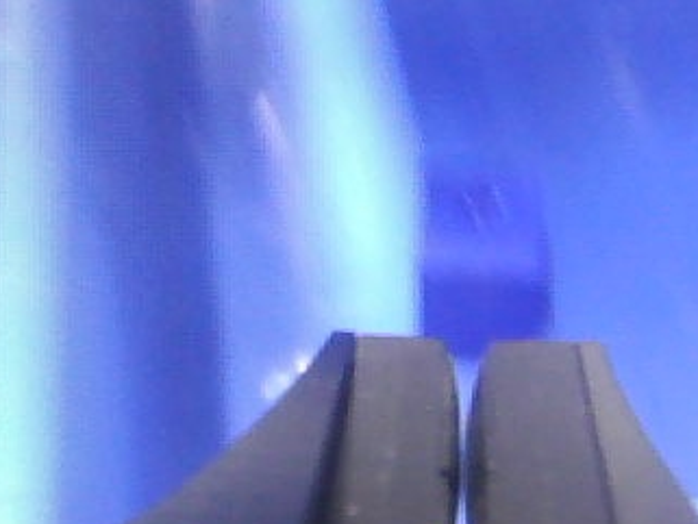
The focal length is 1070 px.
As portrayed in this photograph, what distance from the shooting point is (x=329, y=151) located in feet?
1.635

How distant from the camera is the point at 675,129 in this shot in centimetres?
49.6

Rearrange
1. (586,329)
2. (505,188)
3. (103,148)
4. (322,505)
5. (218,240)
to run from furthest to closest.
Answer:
(218,240), (586,329), (505,188), (103,148), (322,505)

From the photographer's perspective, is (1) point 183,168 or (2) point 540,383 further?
(1) point 183,168

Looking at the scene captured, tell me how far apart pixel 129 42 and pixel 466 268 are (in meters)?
0.169

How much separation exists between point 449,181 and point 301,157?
0.441 ft

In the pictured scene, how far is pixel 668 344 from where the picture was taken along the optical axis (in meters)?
0.430

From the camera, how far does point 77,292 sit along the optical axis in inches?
11.07

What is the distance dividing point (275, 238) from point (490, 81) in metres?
0.138

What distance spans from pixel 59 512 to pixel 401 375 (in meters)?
0.142

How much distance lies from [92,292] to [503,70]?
0.945ft

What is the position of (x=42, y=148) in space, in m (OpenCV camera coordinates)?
(-0.079, -0.030, 0.286)

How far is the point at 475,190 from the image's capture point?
375 millimetres

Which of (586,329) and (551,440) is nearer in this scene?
(551,440)

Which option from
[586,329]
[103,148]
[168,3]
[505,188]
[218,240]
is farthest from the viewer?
[168,3]

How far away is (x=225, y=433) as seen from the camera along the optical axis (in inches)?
16.00

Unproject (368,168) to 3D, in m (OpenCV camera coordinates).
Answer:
(0.009, -0.043, 0.491)

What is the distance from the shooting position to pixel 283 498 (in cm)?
8.6

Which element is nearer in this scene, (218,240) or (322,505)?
(322,505)

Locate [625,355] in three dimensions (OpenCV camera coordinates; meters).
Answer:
(0.110, 0.038, 0.428)

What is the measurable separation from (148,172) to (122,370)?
4.56 inches

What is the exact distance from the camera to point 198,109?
20.36 inches

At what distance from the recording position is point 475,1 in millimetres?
555
